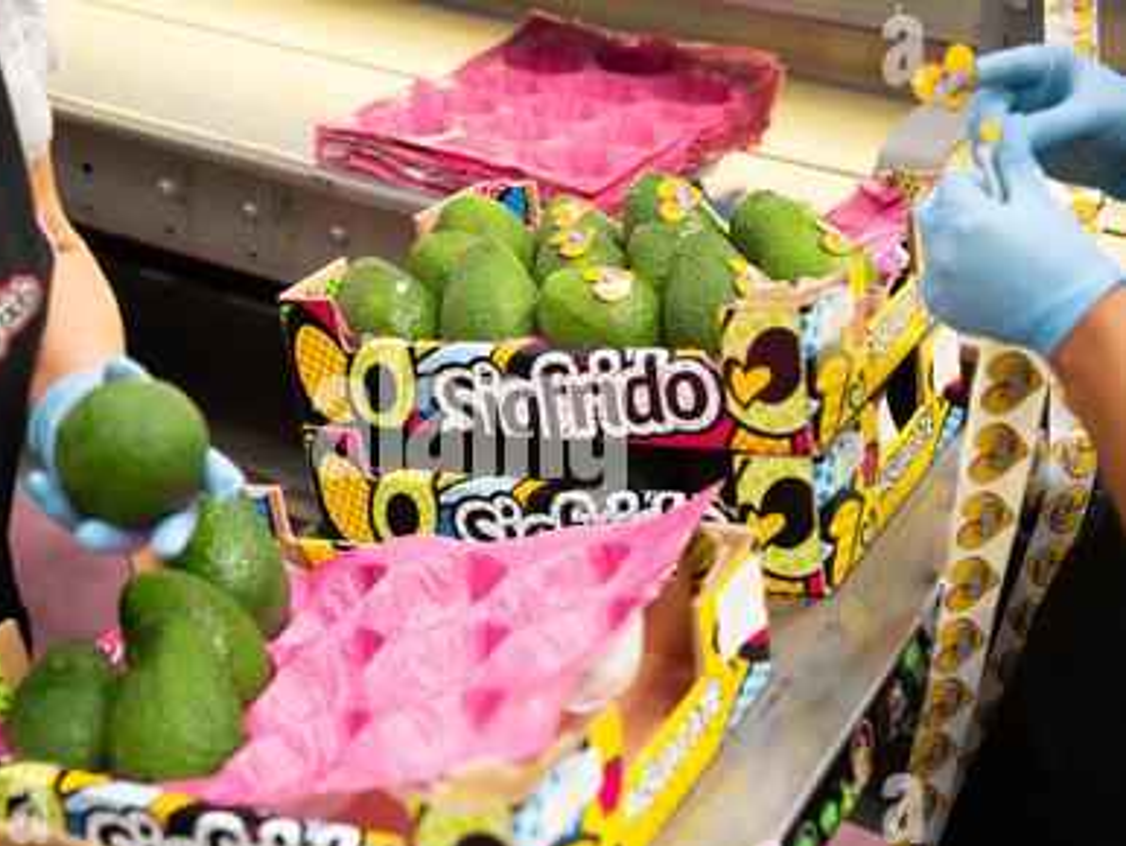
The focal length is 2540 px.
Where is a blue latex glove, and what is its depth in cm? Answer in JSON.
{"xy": [59, 497], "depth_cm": 132.6}
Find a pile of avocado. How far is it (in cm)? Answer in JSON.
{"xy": [590, 266], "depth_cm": 152.4}
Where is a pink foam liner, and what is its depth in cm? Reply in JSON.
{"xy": [439, 657], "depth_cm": 129.9}
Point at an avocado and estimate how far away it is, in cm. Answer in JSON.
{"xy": [176, 713], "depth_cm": 125.0}
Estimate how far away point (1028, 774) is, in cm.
154.6
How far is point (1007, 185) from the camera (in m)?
1.426
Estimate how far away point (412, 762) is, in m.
1.216
